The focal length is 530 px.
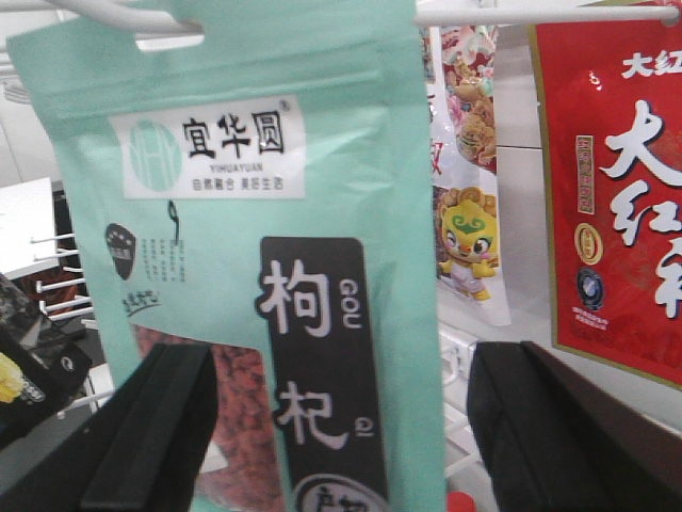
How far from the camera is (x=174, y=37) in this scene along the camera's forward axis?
0.131 meters

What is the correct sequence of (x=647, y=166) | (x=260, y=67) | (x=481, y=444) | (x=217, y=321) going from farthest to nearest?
1. (x=647, y=166)
2. (x=217, y=321)
3. (x=260, y=67)
4. (x=481, y=444)

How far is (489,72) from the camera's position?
288mm

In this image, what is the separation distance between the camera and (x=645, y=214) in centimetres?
28.8

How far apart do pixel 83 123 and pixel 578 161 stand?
0.267 m

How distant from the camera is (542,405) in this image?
89 mm

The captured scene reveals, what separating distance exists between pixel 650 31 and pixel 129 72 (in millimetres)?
249

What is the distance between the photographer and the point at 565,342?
365 millimetres

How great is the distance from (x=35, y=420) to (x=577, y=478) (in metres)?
0.305

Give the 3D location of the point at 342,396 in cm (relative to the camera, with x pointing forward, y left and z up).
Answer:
(13.2, 0.0, -4.0)

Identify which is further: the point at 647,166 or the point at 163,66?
the point at 647,166

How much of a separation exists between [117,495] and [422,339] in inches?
2.82

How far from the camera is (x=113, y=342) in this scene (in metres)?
0.193

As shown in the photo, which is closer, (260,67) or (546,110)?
(260,67)

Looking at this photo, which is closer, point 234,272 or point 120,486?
point 120,486

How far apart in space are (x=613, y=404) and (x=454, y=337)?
434 mm

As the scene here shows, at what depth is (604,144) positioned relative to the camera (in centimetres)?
29.7

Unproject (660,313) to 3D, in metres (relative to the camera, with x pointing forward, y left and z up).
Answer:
(0.299, -0.179, -0.042)

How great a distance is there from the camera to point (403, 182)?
0.120 meters

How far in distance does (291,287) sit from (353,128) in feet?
0.136

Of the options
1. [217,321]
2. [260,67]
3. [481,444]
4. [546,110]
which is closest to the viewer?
[481,444]

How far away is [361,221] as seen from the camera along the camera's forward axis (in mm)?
122

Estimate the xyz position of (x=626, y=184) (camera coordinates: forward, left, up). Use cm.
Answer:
(29.2, -15.7, 3.0)
